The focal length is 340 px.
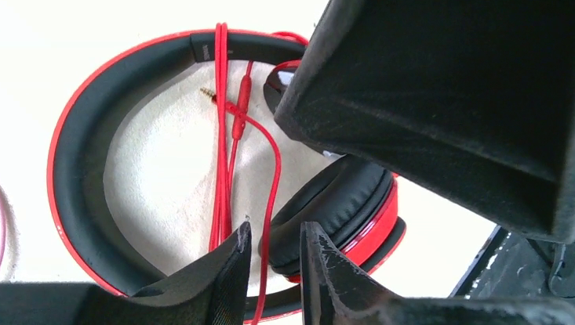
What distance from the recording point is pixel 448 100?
0.062 metres

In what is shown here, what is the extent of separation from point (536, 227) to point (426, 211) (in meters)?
0.228

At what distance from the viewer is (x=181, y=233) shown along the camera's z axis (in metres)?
0.213

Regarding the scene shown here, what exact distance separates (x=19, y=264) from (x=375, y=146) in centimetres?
20.1

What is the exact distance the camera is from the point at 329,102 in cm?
8.5

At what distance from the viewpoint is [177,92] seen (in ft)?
0.720

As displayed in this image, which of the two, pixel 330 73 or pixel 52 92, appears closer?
pixel 330 73

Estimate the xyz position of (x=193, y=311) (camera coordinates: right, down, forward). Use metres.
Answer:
(-0.018, 0.029, 0.065)

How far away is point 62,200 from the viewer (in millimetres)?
161

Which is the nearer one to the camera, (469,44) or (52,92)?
(469,44)

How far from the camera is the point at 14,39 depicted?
0.632 feet

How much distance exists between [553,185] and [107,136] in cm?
19.8

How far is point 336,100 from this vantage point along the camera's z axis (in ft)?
0.270

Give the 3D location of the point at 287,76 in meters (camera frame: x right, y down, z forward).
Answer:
(0.000, -0.046, 0.182)

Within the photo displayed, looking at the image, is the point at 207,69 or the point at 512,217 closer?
the point at 512,217

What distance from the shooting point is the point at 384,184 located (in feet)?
0.542

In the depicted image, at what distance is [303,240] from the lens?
0.477ft

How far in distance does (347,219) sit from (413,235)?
141mm

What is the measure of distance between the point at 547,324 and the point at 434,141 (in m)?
0.050

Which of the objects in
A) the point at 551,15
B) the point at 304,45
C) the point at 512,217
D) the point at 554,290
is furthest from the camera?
the point at 554,290

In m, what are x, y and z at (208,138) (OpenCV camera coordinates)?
(-0.052, -0.016, 0.223)

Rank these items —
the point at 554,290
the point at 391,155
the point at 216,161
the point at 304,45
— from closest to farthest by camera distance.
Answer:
the point at 391,155, the point at 304,45, the point at 216,161, the point at 554,290

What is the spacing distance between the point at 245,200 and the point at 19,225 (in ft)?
0.411
